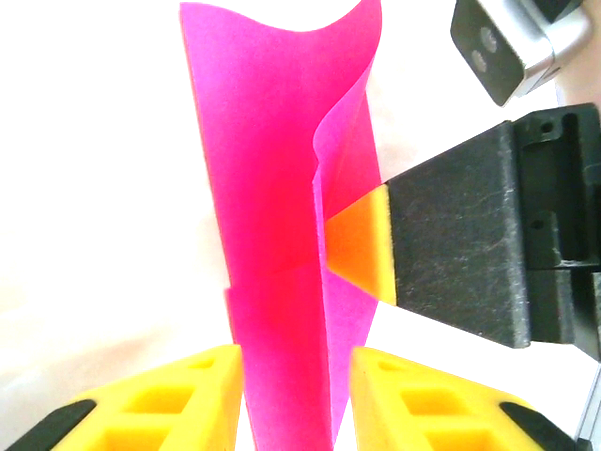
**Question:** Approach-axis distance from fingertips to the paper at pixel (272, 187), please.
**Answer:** about 5.3 cm

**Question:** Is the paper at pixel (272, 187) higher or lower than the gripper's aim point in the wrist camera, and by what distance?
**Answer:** up 2.8 cm

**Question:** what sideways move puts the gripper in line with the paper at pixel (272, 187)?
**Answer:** left 0.9 cm

